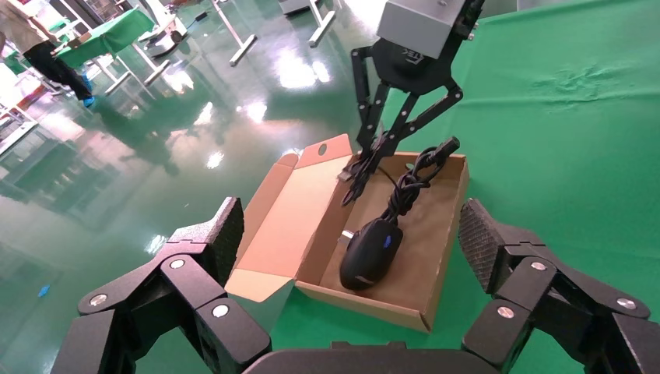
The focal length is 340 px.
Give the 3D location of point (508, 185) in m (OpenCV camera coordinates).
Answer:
(0.247, -0.007, 0.469)

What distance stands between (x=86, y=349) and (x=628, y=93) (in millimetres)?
655

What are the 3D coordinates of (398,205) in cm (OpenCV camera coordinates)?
(9.4, 2.0, 46.8)

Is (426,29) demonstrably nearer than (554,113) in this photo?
Yes

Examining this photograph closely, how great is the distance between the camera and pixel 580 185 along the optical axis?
43.0 cm

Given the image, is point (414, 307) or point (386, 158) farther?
point (386, 158)

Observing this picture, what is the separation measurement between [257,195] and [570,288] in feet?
1.970

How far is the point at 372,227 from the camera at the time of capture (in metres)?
0.455

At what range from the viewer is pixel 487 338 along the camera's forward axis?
3.13 inches

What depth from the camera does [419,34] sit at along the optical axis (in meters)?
0.282

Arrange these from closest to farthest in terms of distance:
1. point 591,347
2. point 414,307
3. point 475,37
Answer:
point 591,347
point 414,307
point 475,37

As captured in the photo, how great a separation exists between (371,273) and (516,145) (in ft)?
0.959

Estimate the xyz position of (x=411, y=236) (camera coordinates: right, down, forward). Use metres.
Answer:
(0.114, 0.064, 0.481)

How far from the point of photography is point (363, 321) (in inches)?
17.12

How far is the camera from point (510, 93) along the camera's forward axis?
572 mm

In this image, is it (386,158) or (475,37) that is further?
(475,37)

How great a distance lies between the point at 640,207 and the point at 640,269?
0.257 ft

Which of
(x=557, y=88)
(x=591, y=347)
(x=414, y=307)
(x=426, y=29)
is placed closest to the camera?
(x=591, y=347)

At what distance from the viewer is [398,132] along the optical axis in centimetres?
39.2

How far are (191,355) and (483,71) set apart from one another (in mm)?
711

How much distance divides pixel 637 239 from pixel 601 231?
3.2cm

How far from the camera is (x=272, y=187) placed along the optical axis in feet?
2.170

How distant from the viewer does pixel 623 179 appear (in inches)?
16.21
